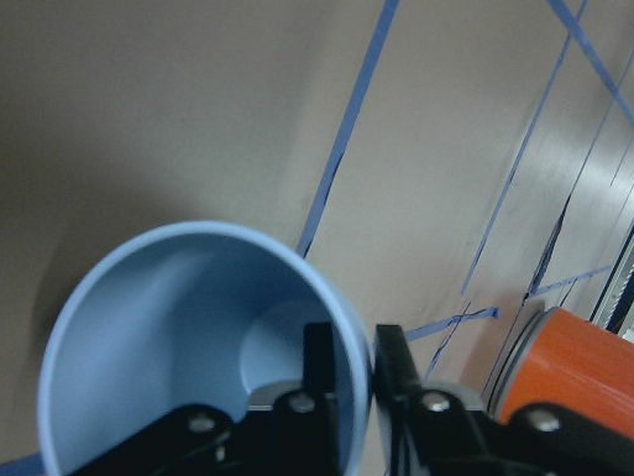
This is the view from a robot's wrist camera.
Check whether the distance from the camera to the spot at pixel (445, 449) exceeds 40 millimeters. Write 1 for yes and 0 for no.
1
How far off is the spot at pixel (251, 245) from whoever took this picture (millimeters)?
I'd estimate 169 millimeters.
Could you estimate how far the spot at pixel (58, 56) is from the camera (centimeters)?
Close to 13.1 centimeters.
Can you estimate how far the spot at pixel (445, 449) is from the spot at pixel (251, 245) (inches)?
3.5 inches or so.
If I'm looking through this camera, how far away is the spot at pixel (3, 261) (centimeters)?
Roughly 14.2 centimeters.
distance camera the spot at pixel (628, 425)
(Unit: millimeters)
That's 633 millimeters.
